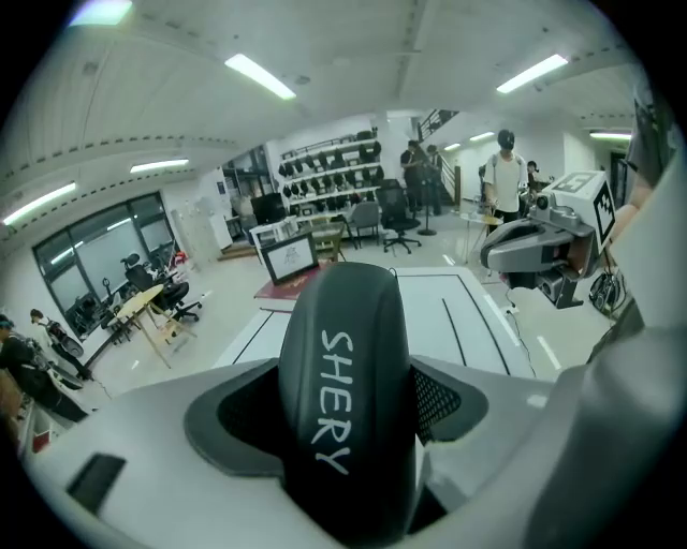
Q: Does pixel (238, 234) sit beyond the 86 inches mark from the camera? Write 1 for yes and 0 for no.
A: 1
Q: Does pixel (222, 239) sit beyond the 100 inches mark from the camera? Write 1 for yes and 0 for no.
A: 1
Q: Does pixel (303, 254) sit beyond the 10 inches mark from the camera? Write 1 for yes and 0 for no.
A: 1
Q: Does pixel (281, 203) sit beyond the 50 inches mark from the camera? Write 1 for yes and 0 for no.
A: 1
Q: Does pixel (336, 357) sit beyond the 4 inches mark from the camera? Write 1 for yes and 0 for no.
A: 0
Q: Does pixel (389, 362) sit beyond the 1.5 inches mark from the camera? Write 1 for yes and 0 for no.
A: 1
